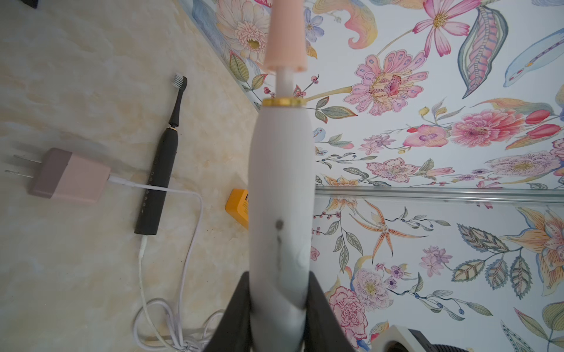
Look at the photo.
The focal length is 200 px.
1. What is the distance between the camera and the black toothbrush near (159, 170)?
It's about 26.0 cm away.
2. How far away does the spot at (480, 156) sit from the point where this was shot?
52.3 cm from the camera.
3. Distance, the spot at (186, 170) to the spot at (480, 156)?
I get 71.3 cm.
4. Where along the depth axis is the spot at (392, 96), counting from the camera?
It's about 41.6 cm away.
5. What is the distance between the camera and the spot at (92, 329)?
About 21.3 cm from the camera.
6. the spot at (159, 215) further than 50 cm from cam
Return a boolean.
False
